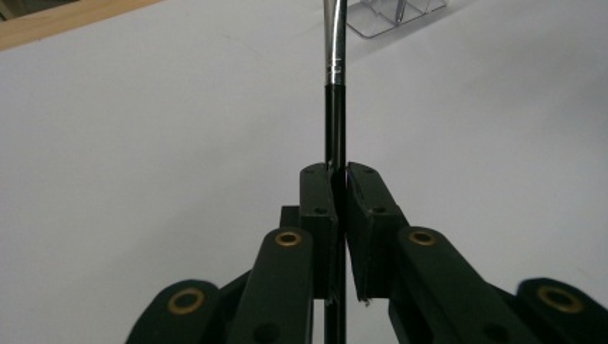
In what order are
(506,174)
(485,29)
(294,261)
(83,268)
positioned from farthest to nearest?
(485,29), (506,174), (83,268), (294,261)

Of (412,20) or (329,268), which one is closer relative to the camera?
(329,268)

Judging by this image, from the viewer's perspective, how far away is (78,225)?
19.8 centimetres

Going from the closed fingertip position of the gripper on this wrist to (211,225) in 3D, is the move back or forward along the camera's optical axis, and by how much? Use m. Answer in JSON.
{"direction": "forward", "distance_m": 0.088}

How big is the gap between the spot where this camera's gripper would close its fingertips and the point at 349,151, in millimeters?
127

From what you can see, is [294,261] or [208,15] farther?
[208,15]

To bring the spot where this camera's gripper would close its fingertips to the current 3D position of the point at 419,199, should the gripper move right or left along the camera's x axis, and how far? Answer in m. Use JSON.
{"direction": "right", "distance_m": 0.070}

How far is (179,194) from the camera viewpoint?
0.21 metres

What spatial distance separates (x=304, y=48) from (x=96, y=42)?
20.2 cm

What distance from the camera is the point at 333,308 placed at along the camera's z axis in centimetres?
8.6

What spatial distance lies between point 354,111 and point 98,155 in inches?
7.90

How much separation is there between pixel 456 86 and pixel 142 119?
27.1cm

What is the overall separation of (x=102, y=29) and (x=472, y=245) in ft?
1.25

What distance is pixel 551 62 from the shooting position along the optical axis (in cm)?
30.1

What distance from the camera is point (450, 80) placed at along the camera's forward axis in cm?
28.2

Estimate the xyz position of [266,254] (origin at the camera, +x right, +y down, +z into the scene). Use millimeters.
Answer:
(-8, 18, 66)

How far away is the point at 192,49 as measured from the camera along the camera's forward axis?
29.7cm

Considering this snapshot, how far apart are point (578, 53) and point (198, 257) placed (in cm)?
39.8

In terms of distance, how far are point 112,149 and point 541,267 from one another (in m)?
0.30

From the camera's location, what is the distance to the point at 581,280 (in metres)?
0.19

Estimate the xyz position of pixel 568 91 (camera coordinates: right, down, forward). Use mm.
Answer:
(240, -72, 278)

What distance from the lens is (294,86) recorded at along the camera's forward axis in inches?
10.71

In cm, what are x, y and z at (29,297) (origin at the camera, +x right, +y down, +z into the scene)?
(-15.4, 7.1, 17.4)

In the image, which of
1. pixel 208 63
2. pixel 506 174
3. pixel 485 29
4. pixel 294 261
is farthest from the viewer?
pixel 485 29

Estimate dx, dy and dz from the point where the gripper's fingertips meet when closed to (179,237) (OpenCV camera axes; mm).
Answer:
(-88, 35, 83)

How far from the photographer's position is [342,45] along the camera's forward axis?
0.310 ft

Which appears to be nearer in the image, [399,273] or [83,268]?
[399,273]
